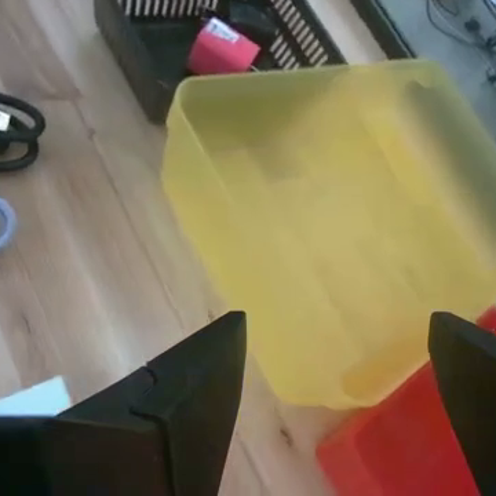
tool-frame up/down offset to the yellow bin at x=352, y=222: Down: 0.04 metres.
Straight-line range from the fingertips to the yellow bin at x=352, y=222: 0.24 metres.
